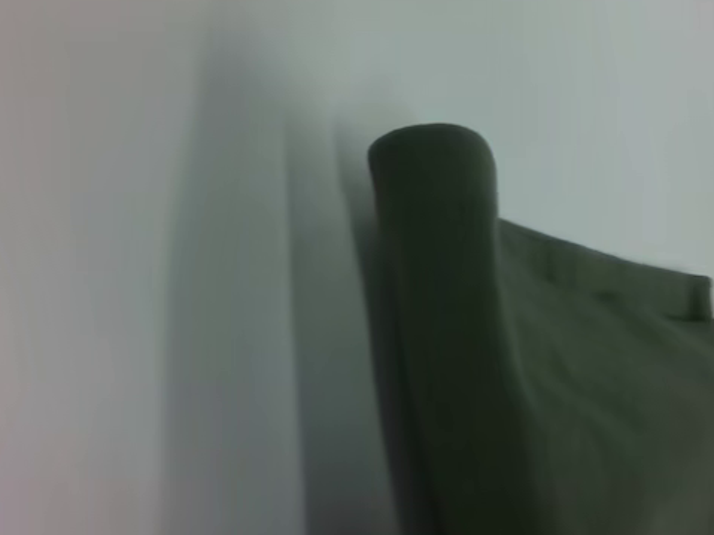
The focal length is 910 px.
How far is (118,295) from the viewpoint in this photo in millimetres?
176

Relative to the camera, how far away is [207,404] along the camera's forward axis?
18.6 cm

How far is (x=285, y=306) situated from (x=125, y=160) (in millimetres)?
50

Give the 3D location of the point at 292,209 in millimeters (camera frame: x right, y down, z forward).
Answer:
(-15, -14, 218)

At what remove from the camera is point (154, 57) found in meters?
0.195

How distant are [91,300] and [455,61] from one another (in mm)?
160

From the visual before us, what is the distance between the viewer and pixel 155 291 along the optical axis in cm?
18.3

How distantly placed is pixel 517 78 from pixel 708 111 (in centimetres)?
19.6

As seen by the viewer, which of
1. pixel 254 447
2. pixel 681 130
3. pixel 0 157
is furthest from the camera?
pixel 681 130

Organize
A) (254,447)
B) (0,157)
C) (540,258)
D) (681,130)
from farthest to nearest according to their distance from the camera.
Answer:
(681,130), (540,258), (254,447), (0,157)

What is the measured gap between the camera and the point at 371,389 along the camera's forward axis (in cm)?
22.5

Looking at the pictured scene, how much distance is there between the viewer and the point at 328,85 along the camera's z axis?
0.238 m

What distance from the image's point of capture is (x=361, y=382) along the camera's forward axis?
0.223 metres

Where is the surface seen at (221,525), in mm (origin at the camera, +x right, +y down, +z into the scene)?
(-27, 52, 182)

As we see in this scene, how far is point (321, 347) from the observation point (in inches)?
8.46

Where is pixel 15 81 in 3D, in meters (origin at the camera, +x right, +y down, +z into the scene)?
(-0.063, -0.035, 0.169)

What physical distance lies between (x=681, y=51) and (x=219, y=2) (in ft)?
1.032

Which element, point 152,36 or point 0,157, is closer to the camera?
point 0,157

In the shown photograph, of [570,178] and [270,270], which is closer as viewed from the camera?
[270,270]

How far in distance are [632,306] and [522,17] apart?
115mm

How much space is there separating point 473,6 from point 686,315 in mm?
165

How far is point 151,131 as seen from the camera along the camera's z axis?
19.0 centimetres
